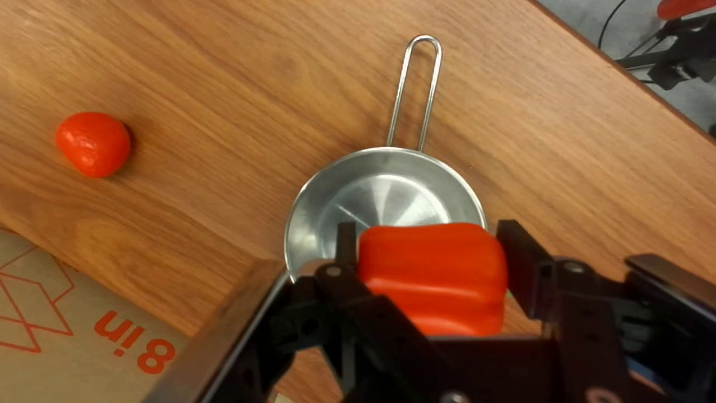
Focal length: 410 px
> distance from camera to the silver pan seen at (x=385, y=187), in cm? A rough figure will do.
~28 centimeters
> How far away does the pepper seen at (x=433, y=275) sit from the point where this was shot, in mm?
~148 millimeters
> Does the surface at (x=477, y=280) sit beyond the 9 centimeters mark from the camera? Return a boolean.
True
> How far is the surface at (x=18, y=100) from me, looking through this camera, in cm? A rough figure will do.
~28 centimeters
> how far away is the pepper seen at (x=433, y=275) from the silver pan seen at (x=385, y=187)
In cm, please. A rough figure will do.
~14 centimeters
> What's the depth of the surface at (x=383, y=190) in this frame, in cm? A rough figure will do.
~28 centimeters
